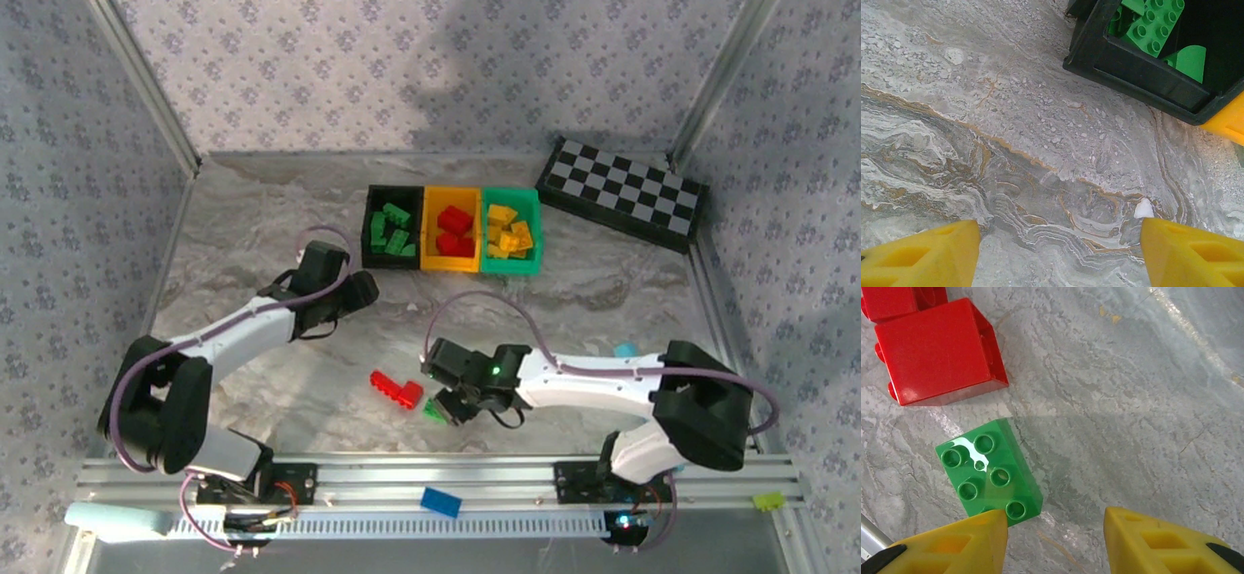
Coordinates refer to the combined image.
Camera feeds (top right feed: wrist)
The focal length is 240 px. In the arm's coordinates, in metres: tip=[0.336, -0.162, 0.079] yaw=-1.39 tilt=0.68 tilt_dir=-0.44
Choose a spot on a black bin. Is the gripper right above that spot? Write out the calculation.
Black bin: at (1142, 78)
Spot straight below the gripper: (1016, 206)
Error right in the image ~ 0.072 m
Error up in the image ~ 0.082 m
Image right, in the arm's axes = (cos(yaw), sin(yaw)) = (cos(-1.39), sin(-1.39)) = (0.180, -0.984)
Image up, in the arm's axes = (-sin(yaw), cos(yaw)) = (0.984, 0.180)
Move = error right * image right + error up * image up = 0.072 * (0.180, -0.984) + 0.082 * (0.984, 0.180) = (0.094, -0.056) m
New position = tip + move = (0.336, -0.162) + (0.094, -0.056) = (0.430, -0.218) m
Length of the move = sqrt(0.094**2 + (-0.056)**2) = 0.109 m
Lined up (within 0.02 m)? 0.109 >= 0.02, so no
